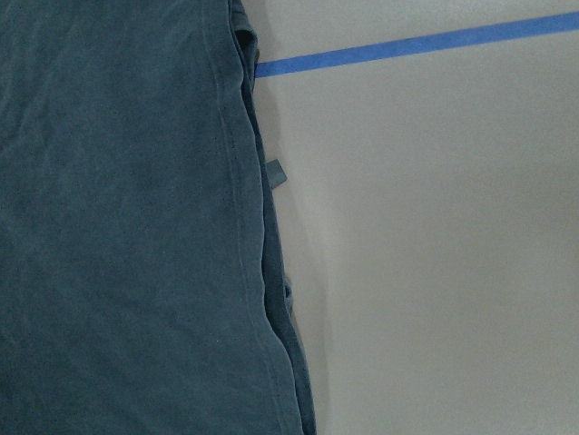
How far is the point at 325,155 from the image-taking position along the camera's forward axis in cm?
28.2

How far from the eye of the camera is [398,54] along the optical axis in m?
0.263

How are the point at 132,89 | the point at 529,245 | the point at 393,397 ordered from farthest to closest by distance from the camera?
the point at 132,89, the point at 393,397, the point at 529,245

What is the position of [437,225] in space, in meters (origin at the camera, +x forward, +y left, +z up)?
(0.265, -0.094, -0.005)

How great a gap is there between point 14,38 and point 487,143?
1.202 feet

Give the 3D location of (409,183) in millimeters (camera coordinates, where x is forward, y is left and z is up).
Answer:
(268, -77, 21)

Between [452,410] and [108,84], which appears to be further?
[108,84]

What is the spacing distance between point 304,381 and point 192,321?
0.093 metres

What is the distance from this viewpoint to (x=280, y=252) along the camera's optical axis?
0.947 ft

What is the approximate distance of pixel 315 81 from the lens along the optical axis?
28.0 cm

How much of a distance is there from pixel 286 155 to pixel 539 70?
161 mm

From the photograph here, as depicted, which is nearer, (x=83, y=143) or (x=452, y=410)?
(x=452, y=410)

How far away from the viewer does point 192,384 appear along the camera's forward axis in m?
0.318

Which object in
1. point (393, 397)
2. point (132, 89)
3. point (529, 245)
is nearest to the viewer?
point (529, 245)

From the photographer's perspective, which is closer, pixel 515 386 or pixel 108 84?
pixel 515 386

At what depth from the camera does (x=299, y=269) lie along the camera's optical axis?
29.4 centimetres

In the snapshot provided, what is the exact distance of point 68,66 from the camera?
1.067 ft

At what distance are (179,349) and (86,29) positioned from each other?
25.4cm

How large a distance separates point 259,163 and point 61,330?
0.222 meters

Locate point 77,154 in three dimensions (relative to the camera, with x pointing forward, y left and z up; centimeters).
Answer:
(33.2, 16.8, 5.0)

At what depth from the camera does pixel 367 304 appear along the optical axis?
282 mm

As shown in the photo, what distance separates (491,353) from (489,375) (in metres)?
0.014

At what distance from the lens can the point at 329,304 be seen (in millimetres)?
290
